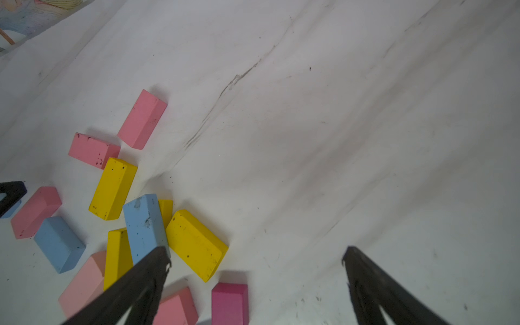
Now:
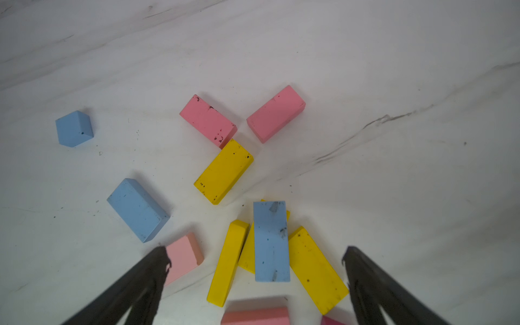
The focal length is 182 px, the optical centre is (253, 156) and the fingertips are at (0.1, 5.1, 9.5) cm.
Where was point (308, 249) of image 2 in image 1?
[183, 228]
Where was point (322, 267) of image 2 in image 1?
[197, 239]
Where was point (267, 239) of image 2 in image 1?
[137, 233]
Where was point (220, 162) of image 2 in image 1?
[104, 182]
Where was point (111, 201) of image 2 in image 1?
[37, 240]
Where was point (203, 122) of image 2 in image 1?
[86, 154]
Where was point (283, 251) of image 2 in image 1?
[150, 238]
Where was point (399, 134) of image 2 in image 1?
[251, 88]
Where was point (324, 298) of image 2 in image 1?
[203, 267]
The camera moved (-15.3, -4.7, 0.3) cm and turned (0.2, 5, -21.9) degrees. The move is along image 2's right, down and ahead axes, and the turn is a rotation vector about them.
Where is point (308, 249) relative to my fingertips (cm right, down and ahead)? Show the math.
Same point in image 1: (183, 228)
Lens distortion: small
Without the rotation = (183, 228) rotated by (-0.2, -5, 21.9) degrees = (141, 196)
Parallax in x = 141 − 308 = -167 px
Pixels from centre = 141 − 253 = -112 px
Depth = (focal length × move right − pixels from centre × move ahead) / parallax = (182 × (-15.3) − (-112) × 0.3) / (-167) = (-2784.6 − (-33.6)) / (-167) = -2751 / (-167) = 16.5 cm
Right of the camera ≈ 4.9 cm
Down from the camera ≈ 7.9 cm
From the fingertips = (right, down, depth) − fingertips = (4.9, 7.9, 16.5) − (0.1, 5.1, 9.5) = (4.8, 2.8, 7.0) cm
Between the fingers? no
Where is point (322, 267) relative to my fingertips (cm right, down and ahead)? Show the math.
Same point in image 1: (197, 239)
Lens distortion: small
Without the rotation = (197, 239) rotated by (-0.2, -5, 21.9) degrees = (151, 212)
Parallax in x = 151 − 322 = -171 px
Pixels from centre = 151 − 253 = -102 px
Depth = (focal length × move right − pixels from centre × move ahead) / parallax = (182 × (-15.3) − (-102) × 0.3) / (-171) = (-2784.6 − (-30.6)) / (-171) = -2754 / (-171) = 16.1 cm
Right of the camera ≈ 6.1 cm
Down from the camera ≈ 9.2 cm
From the fingertips = (right, down, depth) − fingertips = (6.1, 9.2, 16.1) − (0.1, 5.1, 9.5) = (6.0, 4.1, 6.6) cm
Between the fingers? no
